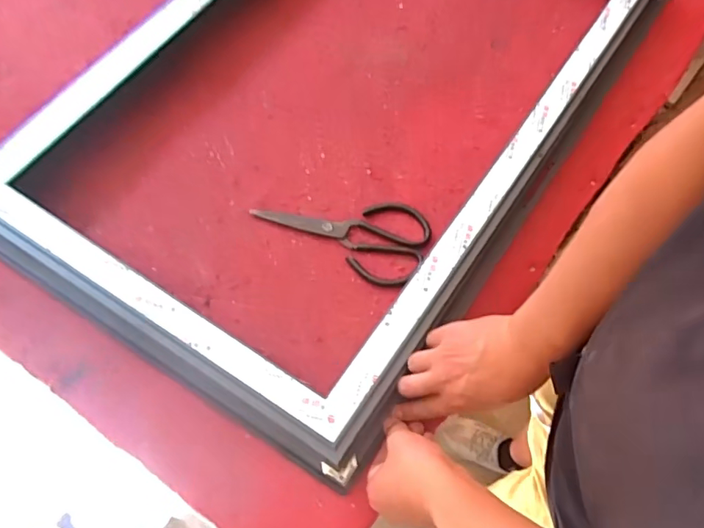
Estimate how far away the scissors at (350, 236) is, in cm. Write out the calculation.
Opposite edges: (255, 219), (427, 219)
True size across the line of sight ≈ 22.2 cm
Size in pixels = 427 - 255 = 172 px
Focal length ≈ 530 px
Distance from the camera = focal length · true size / size in pixels = 530 · 22.2 / 172 = 68.4 cm
